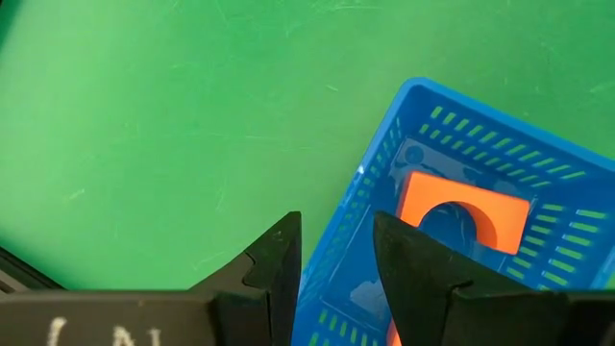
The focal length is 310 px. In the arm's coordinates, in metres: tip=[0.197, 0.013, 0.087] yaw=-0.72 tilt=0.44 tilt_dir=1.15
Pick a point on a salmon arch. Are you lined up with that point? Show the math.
Salmon arch: at (496, 205)
Spot straight below the gripper: (343, 222)
Error right in the image ≈ 0.076 m
Error up in the image ≈ 0.008 m
Image right, in the arm's axes = (cos(yaw), sin(yaw)) = (cos(-0.72), sin(-0.72)) = (0.752, -0.659)
Image up, in the arm's axes = (-sin(yaw), cos(yaw)) = (0.659, 0.752)
Move = error right * image right + error up * image up = 0.076 * (0.752, -0.659) + 0.008 * (0.659, 0.752) = (0.062, -0.044) m
Goal = tip + move = (0.197, 0.013) + (0.062, -0.044) = (0.259, -0.031) m
Distance to move = sqrt(0.062^2 + (-0.044)^2) = 0.076 m
Lined up (within 0.02 m)? 0.076 >= 0.02, so no
